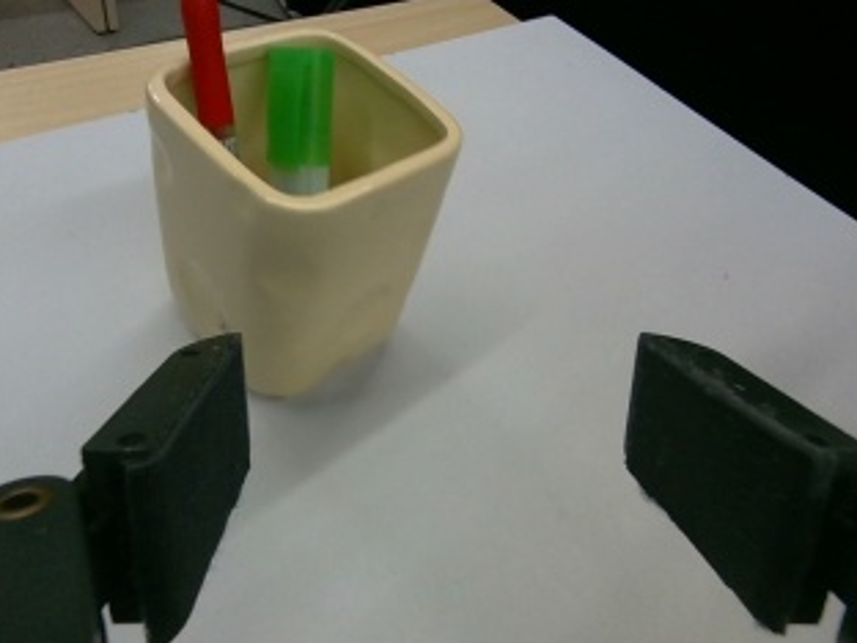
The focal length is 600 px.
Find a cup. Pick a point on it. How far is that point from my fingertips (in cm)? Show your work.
Where the fingertips would meet: pixel (440, 369), depth: about 11.4 cm
Cup: pixel (289, 265), depth: about 17.8 cm
Ahead = object depth - fingertip depth = 17.8 - 11.4 = 6.4 cm
Right of the fingertips: about -3.9 cm
Down from the fingertips: about -2.7 cm
Total distance = sqrt(ahead^2 + right^2 + down^2) = sqrt(6.4^2 + (-3.9)^2 + (-2.7)^2) = 8.0 cm
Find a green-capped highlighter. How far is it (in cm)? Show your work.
Location: (298, 64)
Edges: (267, 120), (330, 120)
Apparent size = 330 - 267 = 63 px
True size: about 2.2 cm
Depth = focal length * true size / apparent size = 600 * 2.2 / 63 = 21.0 cm
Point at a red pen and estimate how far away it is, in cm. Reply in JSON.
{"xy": [212, 75], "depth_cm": 18.9}
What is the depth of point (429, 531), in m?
0.232
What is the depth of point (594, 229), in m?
0.370
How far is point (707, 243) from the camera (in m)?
0.384
